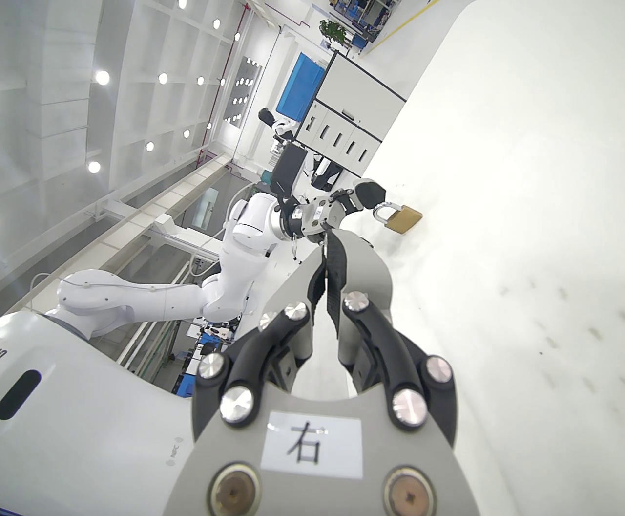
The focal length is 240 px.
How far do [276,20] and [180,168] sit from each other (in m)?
4.157

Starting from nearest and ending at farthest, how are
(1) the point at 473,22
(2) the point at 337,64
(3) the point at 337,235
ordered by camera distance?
1. (3) the point at 337,235
2. (1) the point at 473,22
3. (2) the point at 337,64

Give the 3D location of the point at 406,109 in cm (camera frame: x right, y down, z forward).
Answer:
(21.4, -31.0, 50.9)

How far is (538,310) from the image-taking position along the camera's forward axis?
0.153m

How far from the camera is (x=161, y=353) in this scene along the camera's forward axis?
477.0 centimetres

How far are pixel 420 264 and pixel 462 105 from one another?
0.246m

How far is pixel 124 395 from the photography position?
346 millimetres

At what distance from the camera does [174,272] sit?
506.3cm

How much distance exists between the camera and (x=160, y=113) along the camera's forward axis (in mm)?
4353

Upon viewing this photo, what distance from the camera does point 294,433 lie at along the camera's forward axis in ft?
0.174

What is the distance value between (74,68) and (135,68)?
0.970m

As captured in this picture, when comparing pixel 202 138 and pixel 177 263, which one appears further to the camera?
pixel 202 138

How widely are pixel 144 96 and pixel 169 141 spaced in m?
1.125

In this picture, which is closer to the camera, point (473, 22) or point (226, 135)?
point (473, 22)

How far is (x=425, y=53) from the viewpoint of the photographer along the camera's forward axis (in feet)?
7.743

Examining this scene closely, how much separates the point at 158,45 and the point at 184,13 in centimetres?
81.6

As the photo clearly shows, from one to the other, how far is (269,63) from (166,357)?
7.162 m

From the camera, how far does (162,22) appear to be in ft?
11.479

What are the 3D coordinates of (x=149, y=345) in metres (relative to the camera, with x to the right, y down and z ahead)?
(-3.213, 1.944, 4.526)

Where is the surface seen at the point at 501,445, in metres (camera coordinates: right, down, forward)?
(0.126, 0.130, 0.140)

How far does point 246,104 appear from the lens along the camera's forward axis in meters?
5.779

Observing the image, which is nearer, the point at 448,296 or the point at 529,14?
the point at 448,296

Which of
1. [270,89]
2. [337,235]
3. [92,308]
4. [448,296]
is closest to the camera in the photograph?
[337,235]
